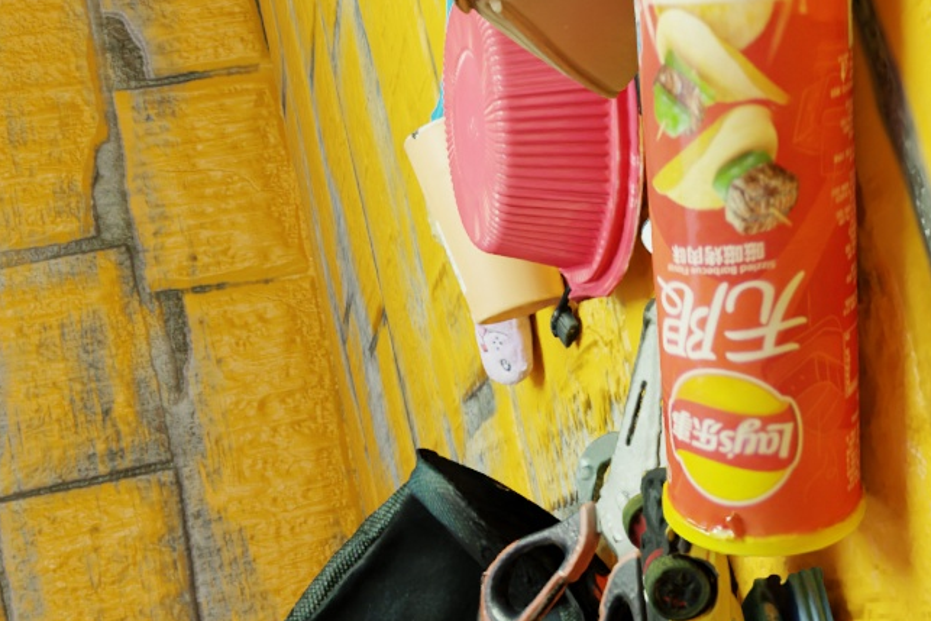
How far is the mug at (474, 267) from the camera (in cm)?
82.2
